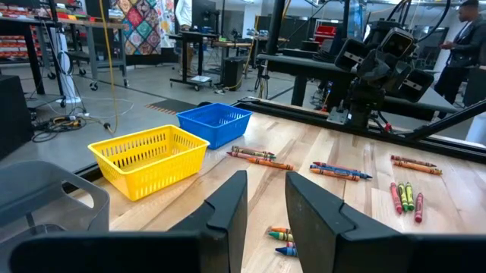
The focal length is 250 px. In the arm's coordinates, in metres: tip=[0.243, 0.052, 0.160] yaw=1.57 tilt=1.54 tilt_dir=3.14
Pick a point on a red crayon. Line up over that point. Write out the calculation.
Red crayon: pixel (396, 197)
Where the gripper would land: below the image
Error right in the image ≈ 0.263 m
Error up in the image ≈ 0.252 m
Image right, in the arm's axes = (cos(yaw), sin(yaw)) = (cos(1.57), sin(1.57)) = (0.001, 1.000)
Image up, in the arm's axes = (-sin(yaw), cos(yaw)) = (-1.000, 0.001)
Move = error right · image right + error up · image up = 0.263 · (0.001, 1.000) + 0.252 · (-1.000, 0.001) = (-0.252, 0.263) m
Target = tip + move = (0.243, 0.052) + (-0.252, 0.263) = (-0.009, 0.315) m
Distance to move = √((-0.252)² + 0.263²) = 0.364 m
Lined up to begin with (within 0.02 m)? 0.364 ≥ 0.02, so no
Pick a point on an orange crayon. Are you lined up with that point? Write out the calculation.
Orange crayon: pixel (277, 165)
Where the gripper would land: below the image
Error right in the image ≈ 0.070 m
Error up in the image ≈ 0.329 m
Image right, in the arm's axes = (cos(yaw), sin(yaw)) = (cos(1.57), sin(1.57)) = (0.001, 1.000)
Image up, in the arm's axes = (-sin(yaw), cos(yaw)) = (-1.000, 0.001)
Move = error right · image right + error up · image up = 0.070 · (0.001, 1.000) + 0.329 · (-1.000, 0.001) = (-0.329, 0.070) m
Target = tip + move = (0.243, 0.052) + (-0.329, 0.070) = (-0.086, 0.122) m
Distance to move = √((-0.329)² + 0.070²) = 0.336 m
Lined up (within 0.02 m)? 0.336 ≥ 0.02, so no
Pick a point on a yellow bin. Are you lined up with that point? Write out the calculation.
Yellow bin: pixel (156, 167)
Where the gripper would land: below the image
Error right in the image ≈ -0.122 m
Error up in the image ≈ 0.207 m
Image right, in the arm's axes = (cos(yaw), sin(yaw)) = (cos(1.57), sin(1.57)) = (0.001, 1.000)
Image up, in the arm's axes = (-sin(yaw), cos(yaw)) = (-1.000, 0.001)
Move = error right · image right + error up · image up = -0.122 · (0.001, 1.000) + 0.207 · (-1.000, 0.001) = (-0.207, -0.122) m
Target = tip + move = (0.243, 0.052) + (-0.207, -0.122) = (0.036, -0.070) m
Distance to move = √((-0.207)² + (-0.122)²) = 0.240 m
Lined up (within 0.02 m)? 0.240 ≥ 0.02, so no
